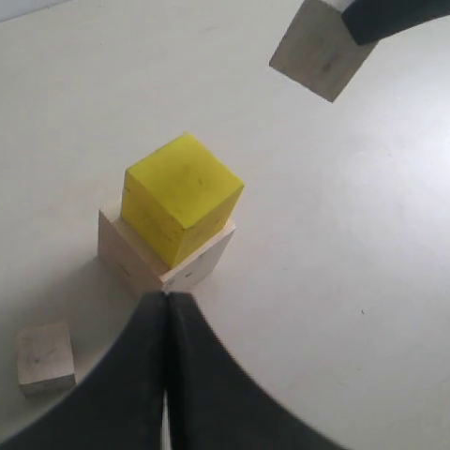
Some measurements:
Turn the photo upside down with a half-turn. Is the yellow cube near column 181, row 194 then to the right or left of the wood block near column 46, row 360?
=> Left.
Turn the image a quarter turn counterclockwise. Which of the wood block near column 46, row 360 or the yellow cube near column 181, row 194 would then be further right?
=> The wood block.
If a scanner swept across the photo starting from its left edge, which would it reach first, the yellow cube near column 181, row 194 or the wood block near column 46, row 360?
=> The wood block.
